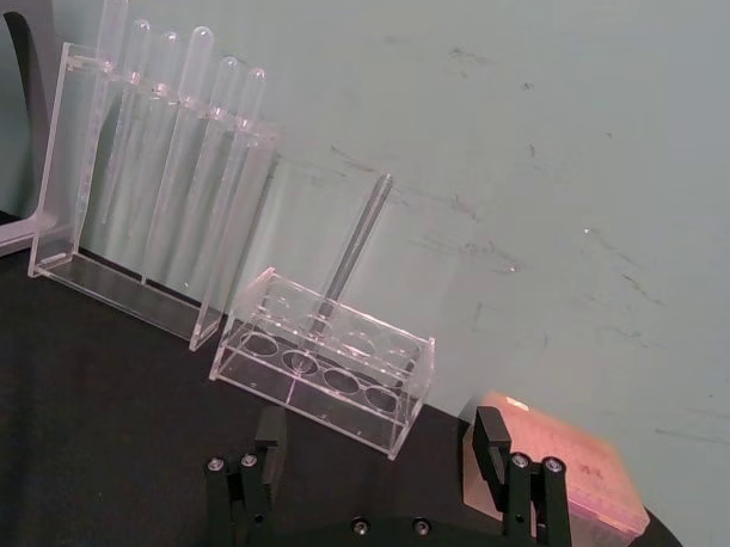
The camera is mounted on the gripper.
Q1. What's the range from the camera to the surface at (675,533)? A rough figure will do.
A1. The depth is 435 mm.

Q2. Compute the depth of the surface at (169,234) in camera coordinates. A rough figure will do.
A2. Somewhere near 422 mm.

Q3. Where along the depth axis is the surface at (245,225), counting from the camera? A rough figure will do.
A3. The depth is 398 mm.

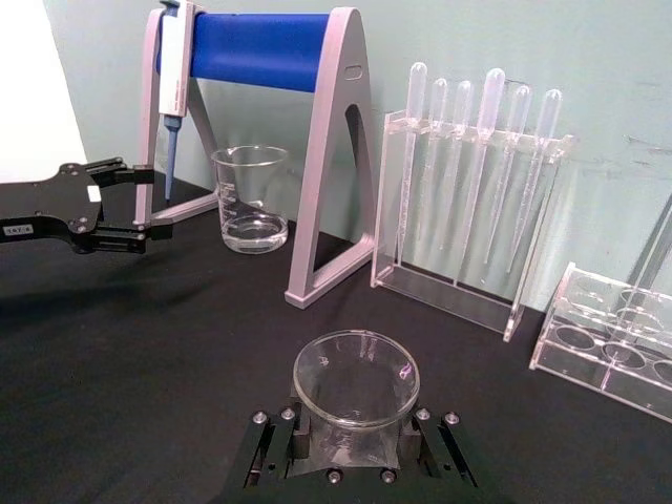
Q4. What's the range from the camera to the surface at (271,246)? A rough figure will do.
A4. The depth is 519 mm.

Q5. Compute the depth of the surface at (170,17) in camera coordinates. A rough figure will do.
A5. Somewhere near 433 mm.

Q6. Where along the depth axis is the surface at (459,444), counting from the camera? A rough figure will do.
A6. The depth is 130 mm.

